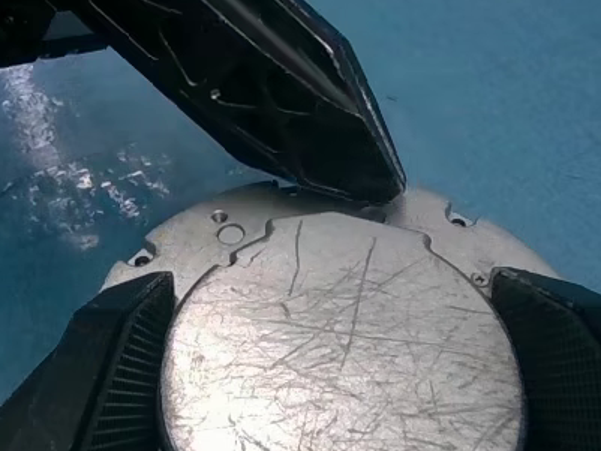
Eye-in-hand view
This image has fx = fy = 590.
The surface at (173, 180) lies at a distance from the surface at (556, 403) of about 122 millimetres.
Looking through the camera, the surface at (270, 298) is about 95 millimetres away.
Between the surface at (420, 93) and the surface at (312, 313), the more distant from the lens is the surface at (420, 93).
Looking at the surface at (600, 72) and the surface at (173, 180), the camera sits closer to the surface at (173, 180).
